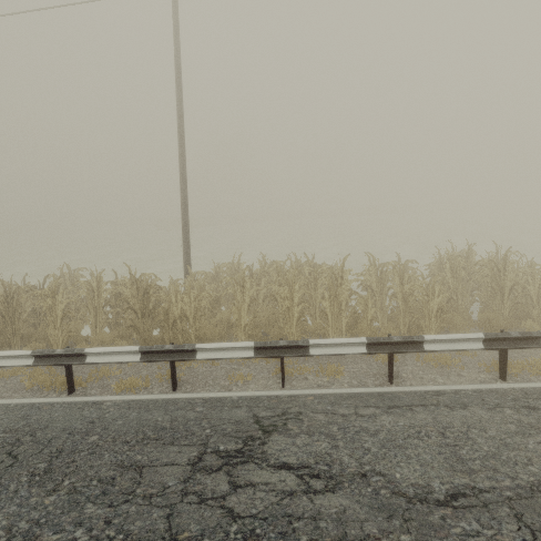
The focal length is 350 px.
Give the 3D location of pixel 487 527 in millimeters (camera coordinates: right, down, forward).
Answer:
(2065, 2439, 3651)

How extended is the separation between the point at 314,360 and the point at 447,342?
2.71m

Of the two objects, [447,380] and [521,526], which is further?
[447,380]

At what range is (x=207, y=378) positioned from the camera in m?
7.31

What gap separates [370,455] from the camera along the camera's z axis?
4.68m

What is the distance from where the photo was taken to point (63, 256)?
1304 inches

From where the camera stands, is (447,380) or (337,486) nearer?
(337,486)

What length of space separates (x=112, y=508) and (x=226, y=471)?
4.20 ft

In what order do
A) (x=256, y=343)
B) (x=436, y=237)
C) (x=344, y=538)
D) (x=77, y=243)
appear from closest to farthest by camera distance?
(x=344, y=538) < (x=256, y=343) < (x=436, y=237) < (x=77, y=243)

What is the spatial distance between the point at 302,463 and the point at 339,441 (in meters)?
0.68

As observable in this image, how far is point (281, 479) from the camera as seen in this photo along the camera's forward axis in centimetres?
432

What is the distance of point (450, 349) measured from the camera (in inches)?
251

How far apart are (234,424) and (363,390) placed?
2316 millimetres

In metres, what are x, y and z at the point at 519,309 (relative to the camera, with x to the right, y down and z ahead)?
(6.62, 1.02, 9.77)

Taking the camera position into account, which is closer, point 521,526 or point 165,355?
point 521,526

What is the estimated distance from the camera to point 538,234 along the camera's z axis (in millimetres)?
30956

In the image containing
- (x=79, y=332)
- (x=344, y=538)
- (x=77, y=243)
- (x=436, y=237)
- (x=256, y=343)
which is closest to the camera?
(x=344, y=538)

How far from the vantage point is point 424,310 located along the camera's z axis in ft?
27.4
